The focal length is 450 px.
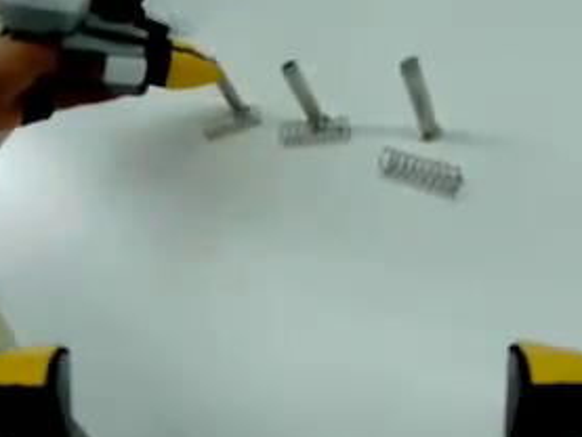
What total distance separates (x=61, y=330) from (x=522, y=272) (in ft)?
1.037

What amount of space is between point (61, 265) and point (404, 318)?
0.976 ft

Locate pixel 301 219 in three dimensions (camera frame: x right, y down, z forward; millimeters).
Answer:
(7, 1, 275)

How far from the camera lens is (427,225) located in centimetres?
23.3

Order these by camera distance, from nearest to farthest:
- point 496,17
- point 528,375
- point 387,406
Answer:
point 528,375 < point 387,406 < point 496,17

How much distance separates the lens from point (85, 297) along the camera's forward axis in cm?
31.8

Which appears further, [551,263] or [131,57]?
[131,57]

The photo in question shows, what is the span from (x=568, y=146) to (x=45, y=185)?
0.518m

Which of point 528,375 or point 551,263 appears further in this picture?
point 551,263

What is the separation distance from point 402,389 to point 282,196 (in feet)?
0.501

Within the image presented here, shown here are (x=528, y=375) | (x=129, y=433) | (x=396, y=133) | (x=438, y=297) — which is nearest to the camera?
(x=528, y=375)

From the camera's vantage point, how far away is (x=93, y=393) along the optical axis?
0.257 m

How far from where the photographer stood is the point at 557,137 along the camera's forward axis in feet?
0.730

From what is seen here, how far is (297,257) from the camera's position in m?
0.259

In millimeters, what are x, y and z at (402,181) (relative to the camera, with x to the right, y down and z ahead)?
(67, -21, 258)

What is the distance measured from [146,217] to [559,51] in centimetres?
34.3

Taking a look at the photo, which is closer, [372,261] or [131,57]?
[372,261]

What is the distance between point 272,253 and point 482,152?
0.461ft

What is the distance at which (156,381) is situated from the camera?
24.6 centimetres

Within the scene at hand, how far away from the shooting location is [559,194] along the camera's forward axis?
0.204 m

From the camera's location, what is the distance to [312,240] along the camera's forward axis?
0.858ft

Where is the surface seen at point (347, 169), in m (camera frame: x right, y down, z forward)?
(0.037, -0.032, 0.283)

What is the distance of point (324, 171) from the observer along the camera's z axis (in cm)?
29.1
